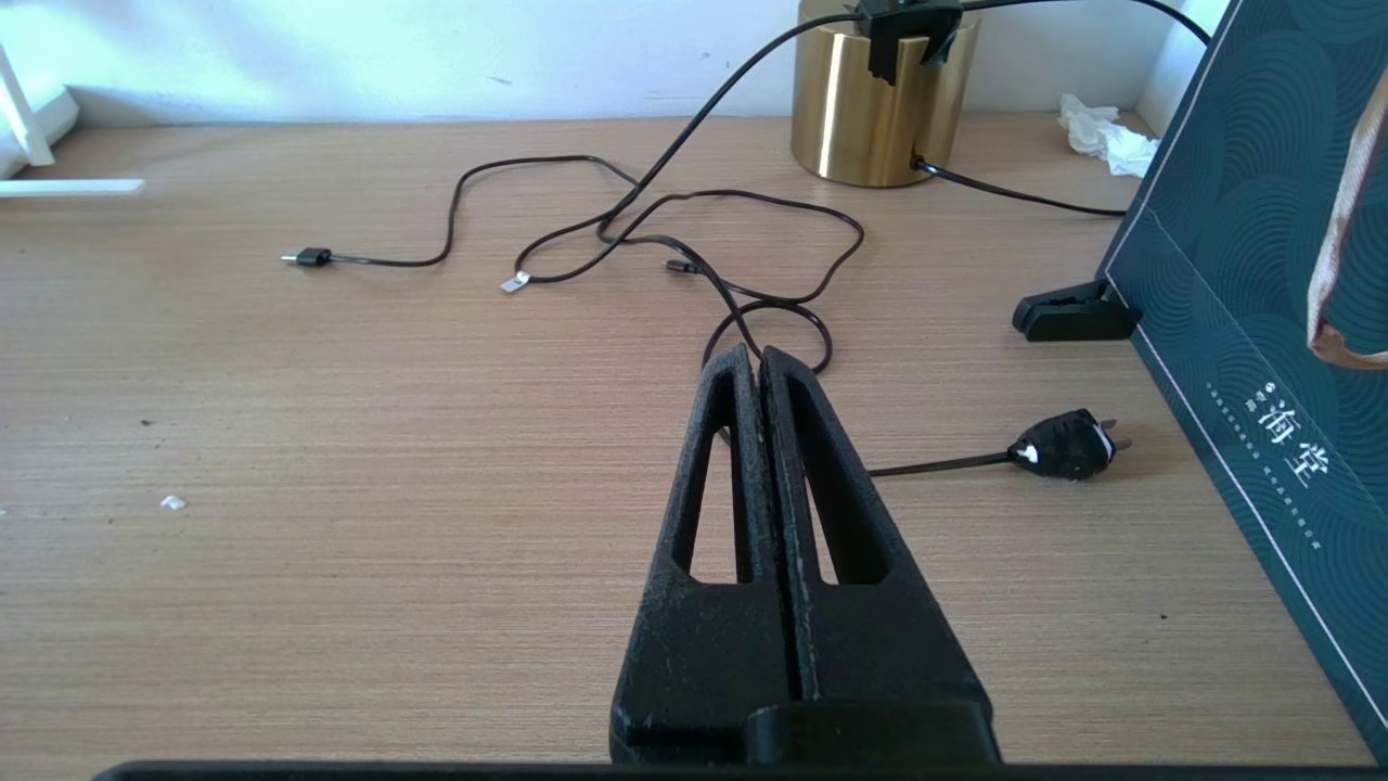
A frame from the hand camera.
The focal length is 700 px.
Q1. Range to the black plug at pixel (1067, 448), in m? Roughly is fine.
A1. 0.32

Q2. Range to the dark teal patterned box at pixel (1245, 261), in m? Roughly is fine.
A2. 0.30

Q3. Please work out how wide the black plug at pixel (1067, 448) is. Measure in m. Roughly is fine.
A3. 0.03

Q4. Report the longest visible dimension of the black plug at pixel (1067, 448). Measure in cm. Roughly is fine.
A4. 5

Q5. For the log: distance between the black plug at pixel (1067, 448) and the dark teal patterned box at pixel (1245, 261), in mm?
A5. 111

